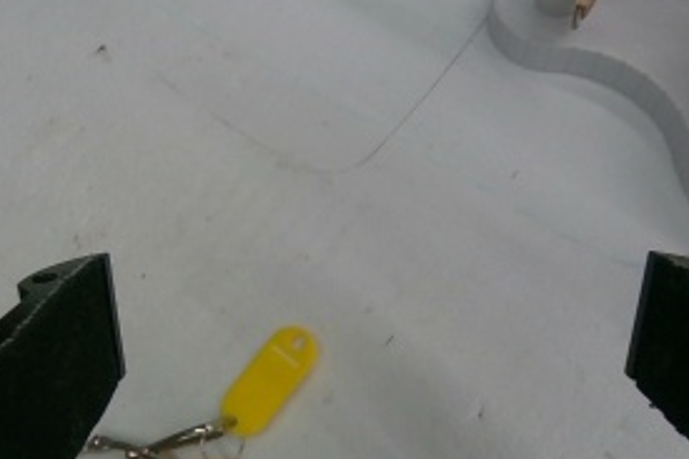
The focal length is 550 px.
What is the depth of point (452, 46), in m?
0.258
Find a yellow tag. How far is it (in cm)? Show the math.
Pixel: (274, 374)
Edges: (232, 427), (308, 331)
Size in pixels = sqrt((308 - 232)**2 + (427 - 331)**2) = 122 px
Physical size ~ 4.7 cm
Distance from the camera = focal length * physical size / size in pixels = 550 * 4.7 / 122 = 21.2 cm
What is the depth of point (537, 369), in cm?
20.0
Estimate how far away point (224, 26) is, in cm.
28.8
